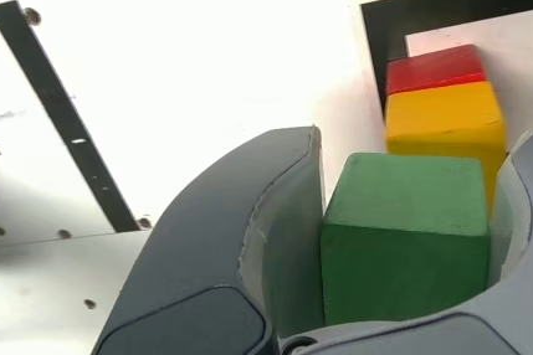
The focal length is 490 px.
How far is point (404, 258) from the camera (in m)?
0.114
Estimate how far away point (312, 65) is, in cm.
24.1
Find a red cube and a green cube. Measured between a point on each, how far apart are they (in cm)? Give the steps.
Red cube: pixel (436, 67), depth: about 21.0 cm
Green cube: pixel (405, 236), depth: about 11.2 cm
Offset across the image: about 6.9 cm
Depth offset = 21.0 - 11.2 = 9.8 cm
Total distance = sqrt(offset across the image^2 + depth offset^2) = sqrt(6.9^2 + 9.8^2) = 12.0 cm
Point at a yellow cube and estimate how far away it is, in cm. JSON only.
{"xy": [444, 118], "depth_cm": 17.3}
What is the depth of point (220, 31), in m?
0.239
